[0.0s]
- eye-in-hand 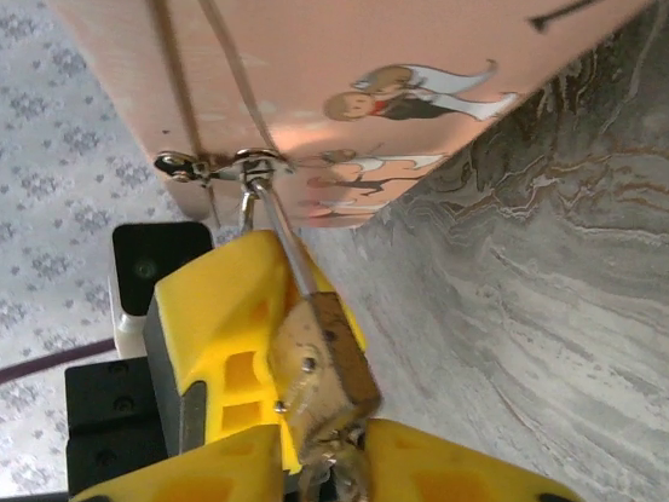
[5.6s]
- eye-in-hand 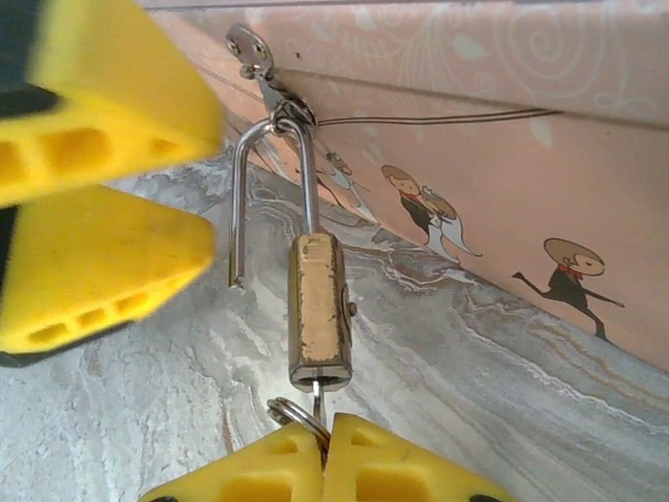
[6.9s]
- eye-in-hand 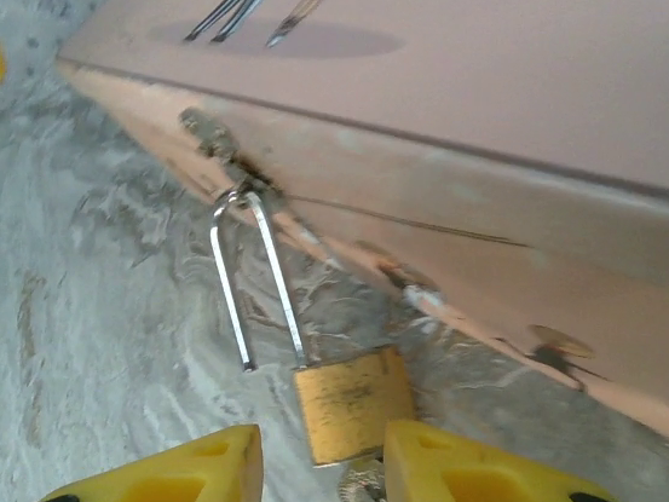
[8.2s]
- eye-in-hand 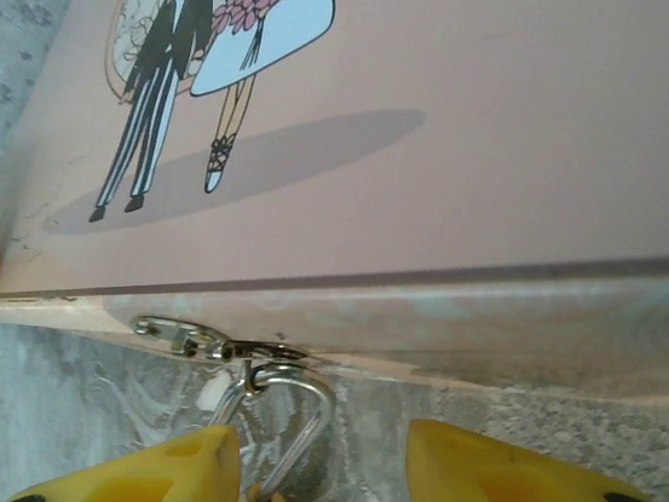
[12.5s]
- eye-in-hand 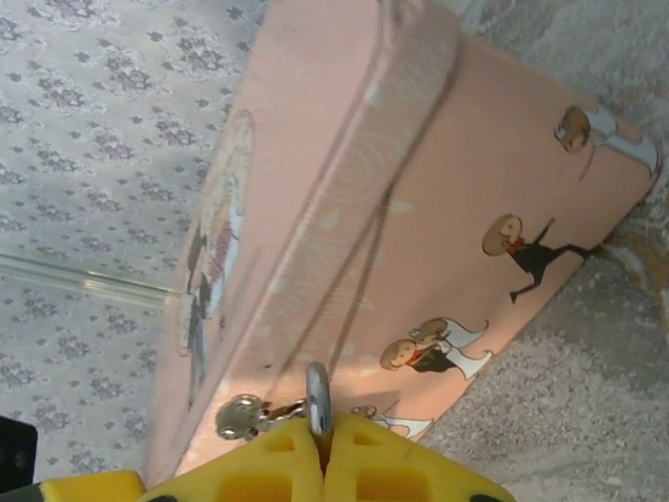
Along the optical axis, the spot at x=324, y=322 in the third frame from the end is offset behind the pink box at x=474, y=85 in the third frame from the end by 0.095 metres.
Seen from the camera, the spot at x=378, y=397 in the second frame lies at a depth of 0.131 metres.
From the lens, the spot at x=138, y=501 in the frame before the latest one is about 0.071 metres away.
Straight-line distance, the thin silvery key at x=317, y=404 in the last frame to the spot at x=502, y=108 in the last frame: 0.073 metres.
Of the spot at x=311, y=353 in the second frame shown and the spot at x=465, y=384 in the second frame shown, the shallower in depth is the spot at x=311, y=353 in the second frame shown.
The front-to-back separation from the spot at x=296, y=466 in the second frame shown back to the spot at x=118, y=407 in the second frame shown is 0.105 metres.
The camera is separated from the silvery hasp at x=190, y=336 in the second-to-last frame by 0.089 metres.
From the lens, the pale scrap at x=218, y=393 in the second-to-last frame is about 0.178 metres away.
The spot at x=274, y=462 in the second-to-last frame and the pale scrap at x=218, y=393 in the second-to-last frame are 0.040 metres apart.
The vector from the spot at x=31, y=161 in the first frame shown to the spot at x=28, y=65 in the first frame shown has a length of 0.139 metres.
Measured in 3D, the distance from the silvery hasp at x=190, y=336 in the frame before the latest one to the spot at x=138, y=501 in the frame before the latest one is 0.029 metres.
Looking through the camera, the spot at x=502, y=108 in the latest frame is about 0.103 metres away.
